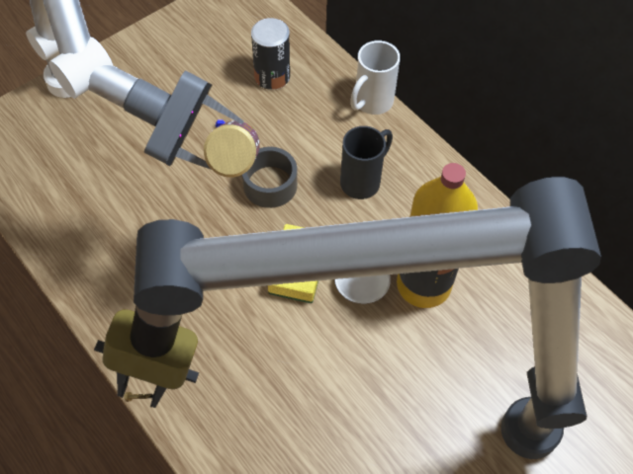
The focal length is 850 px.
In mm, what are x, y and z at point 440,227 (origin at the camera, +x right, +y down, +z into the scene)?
(106, -8, 731)

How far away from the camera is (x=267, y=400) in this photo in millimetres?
1259

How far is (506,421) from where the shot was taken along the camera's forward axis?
1213 millimetres

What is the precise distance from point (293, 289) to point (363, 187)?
22.1 centimetres

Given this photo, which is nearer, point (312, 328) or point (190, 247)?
point (190, 247)

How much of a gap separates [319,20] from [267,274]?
6.452 ft

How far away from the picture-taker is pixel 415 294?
1308 millimetres

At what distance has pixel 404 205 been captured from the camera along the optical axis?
1.434 meters

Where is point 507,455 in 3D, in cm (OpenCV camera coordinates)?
(27.4, 31.3, 122.2)

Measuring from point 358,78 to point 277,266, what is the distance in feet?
2.601

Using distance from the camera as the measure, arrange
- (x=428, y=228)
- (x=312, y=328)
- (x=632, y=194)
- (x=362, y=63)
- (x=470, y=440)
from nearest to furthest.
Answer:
(x=428, y=228)
(x=470, y=440)
(x=312, y=328)
(x=362, y=63)
(x=632, y=194)

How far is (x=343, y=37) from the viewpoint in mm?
2060

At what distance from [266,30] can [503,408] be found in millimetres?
740

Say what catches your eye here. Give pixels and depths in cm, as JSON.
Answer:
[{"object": "mug", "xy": [363, 172], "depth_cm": 137.0}, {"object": "can", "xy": [231, 148], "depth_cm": 106.0}]

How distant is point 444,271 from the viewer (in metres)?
1.234

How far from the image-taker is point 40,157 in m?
1.475

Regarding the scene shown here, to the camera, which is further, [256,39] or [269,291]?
[256,39]

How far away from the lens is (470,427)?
4.077 ft
